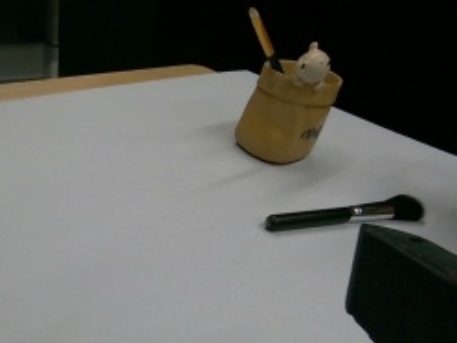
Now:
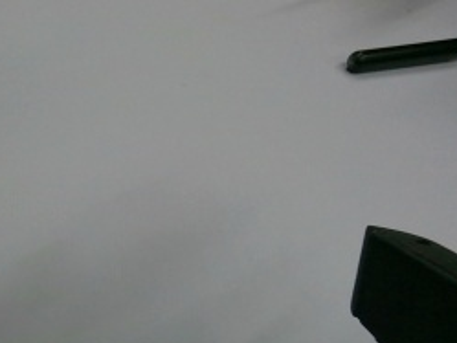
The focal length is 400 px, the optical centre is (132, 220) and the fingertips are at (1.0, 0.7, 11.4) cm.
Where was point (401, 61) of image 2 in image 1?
[306, 223]
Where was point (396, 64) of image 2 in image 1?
[303, 225]
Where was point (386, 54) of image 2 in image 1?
[294, 217]
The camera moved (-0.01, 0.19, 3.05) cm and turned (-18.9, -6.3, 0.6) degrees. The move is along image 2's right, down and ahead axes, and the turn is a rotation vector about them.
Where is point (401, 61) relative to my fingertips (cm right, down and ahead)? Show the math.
Same point in image 1: (306, 223)
Lens distortion: small, but the point shifts too little to triangulate reliably
Depth by eye ≈ 23.5 cm
Right of the camera ≈ 15.9 cm
Down from the camera ≈ -9.5 cm
From the fingertips = (right, down, depth) - fingertips = (15.9, -9.5, 23.5) - (1.0, 0.7, 11.4) = (14.9, -10.2, 12.1) cm
Between the fingers? no
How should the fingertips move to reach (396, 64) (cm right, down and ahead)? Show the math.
Same point in image 1: (303, 225)
Lens distortion: small, but the point shifts too little to triangulate reliably
Depth by eye ≈ 23.6 cm
Right of the camera ≈ 15.7 cm
Down from the camera ≈ -9.3 cm
From the fingertips = (right, down, depth) - fingertips = (15.7, -9.3, 23.6) - (1.0, 0.7, 11.4) = (14.7, -10.0, 12.2) cm
Between the fingers? no
